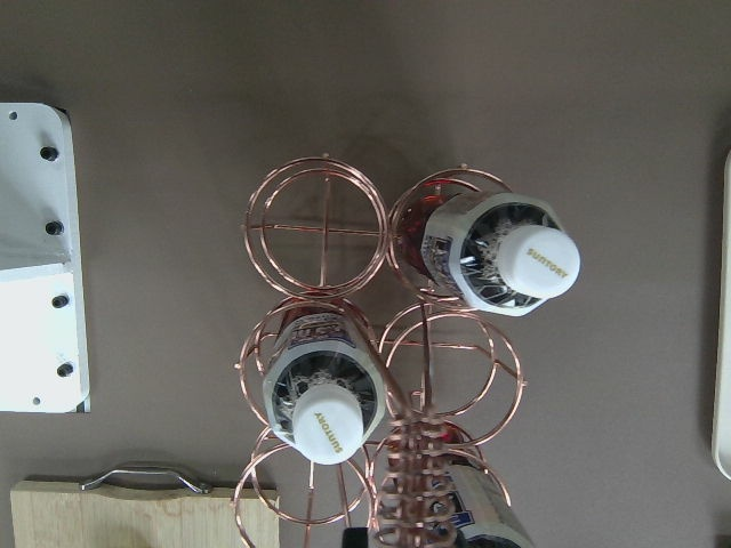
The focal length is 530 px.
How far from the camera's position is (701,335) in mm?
452

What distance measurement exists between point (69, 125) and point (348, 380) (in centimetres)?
33.9

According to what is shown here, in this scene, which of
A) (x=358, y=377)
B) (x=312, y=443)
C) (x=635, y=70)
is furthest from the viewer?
(x=635, y=70)

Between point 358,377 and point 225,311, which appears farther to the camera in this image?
point 225,311

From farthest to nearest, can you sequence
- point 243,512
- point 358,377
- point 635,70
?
point 243,512 > point 635,70 > point 358,377

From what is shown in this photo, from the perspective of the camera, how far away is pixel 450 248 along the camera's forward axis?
0.29 m

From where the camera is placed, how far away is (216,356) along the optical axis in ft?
1.52

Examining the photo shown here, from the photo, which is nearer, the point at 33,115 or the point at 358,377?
the point at 358,377

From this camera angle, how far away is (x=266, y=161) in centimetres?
43.6

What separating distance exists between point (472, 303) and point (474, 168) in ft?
0.61

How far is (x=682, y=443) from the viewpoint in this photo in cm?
46.7

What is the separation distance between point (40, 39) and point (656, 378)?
1.917ft

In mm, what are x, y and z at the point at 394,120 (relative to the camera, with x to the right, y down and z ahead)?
(23, -127, 429)

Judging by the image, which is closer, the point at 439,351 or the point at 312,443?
the point at 312,443

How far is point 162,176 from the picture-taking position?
0.44 metres

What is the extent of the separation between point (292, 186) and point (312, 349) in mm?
203

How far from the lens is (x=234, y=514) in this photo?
466mm

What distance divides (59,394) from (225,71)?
0.31 meters

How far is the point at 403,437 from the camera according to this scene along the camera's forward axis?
22.9 centimetres

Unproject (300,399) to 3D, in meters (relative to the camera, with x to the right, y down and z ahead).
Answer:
(-0.030, 0.057, 0.248)

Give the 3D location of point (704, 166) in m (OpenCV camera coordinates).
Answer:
(0.275, -0.090, 0.430)

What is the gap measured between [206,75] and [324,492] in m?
0.37

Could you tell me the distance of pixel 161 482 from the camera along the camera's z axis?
478 millimetres
